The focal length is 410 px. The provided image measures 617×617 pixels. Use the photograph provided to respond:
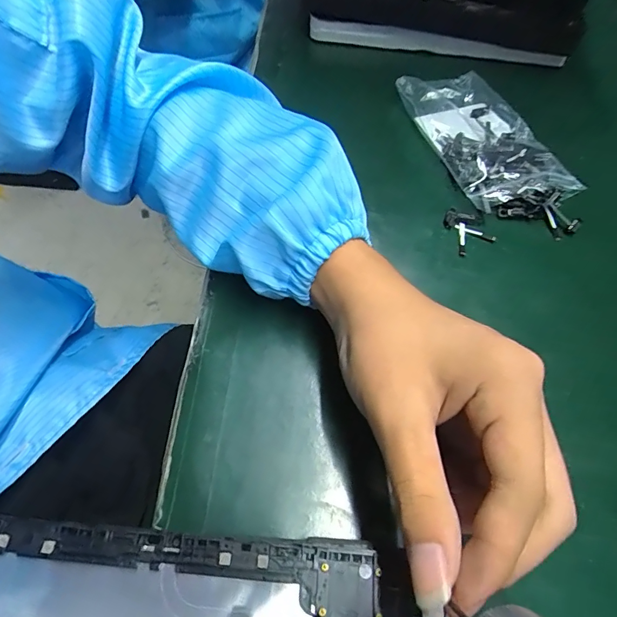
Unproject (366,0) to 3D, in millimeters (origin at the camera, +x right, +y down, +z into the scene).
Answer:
(49, -257, 344)

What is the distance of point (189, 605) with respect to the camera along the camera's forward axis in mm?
162

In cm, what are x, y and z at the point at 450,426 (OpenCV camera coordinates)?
(6.1, 5.1, 17.8)

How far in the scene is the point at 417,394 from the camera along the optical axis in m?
0.154

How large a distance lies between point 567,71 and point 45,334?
54.4 cm

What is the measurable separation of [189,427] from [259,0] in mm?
692

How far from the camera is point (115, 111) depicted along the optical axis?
250 mm

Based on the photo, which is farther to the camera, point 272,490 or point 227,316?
point 227,316

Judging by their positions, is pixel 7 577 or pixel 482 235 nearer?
pixel 7 577

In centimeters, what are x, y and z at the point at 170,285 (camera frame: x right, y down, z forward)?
(-36.0, -6.0, 108.0)

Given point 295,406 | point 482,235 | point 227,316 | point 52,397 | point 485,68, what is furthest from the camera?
point 485,68

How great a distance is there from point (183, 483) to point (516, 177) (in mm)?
291

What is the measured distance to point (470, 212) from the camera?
287 millimetres

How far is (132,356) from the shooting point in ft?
1.284

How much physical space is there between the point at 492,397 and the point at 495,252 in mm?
160

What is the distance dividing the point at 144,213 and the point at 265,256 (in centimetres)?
112.5

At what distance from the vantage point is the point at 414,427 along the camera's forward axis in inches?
5.90

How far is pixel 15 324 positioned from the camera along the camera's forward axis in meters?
0.356

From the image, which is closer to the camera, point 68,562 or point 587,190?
point 68,562

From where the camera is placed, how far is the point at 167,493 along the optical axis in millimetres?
196

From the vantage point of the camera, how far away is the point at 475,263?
0.272 metres

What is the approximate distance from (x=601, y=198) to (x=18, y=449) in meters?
0.457

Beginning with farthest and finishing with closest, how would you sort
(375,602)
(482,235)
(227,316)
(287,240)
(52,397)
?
(52,397) > (482,235) > (227,316) > (287,240) > (375,602)
